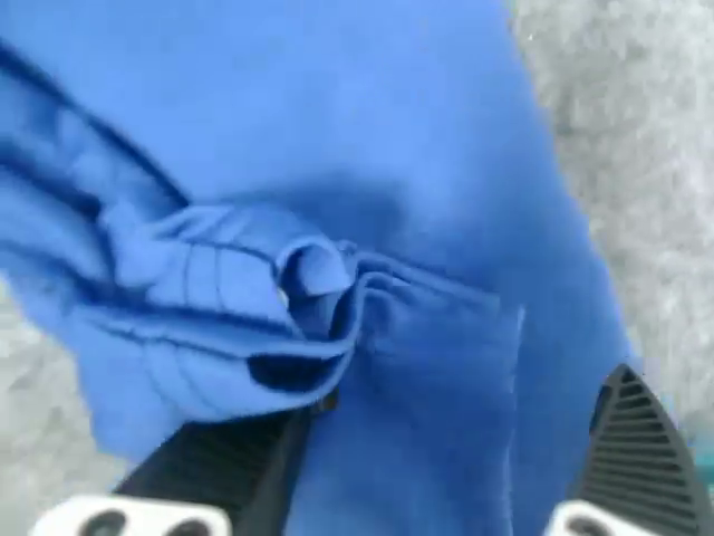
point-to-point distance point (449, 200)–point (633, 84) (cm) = 6.3
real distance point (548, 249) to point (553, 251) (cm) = 0.2
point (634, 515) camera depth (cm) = 7.4
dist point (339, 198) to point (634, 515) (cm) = 8.5
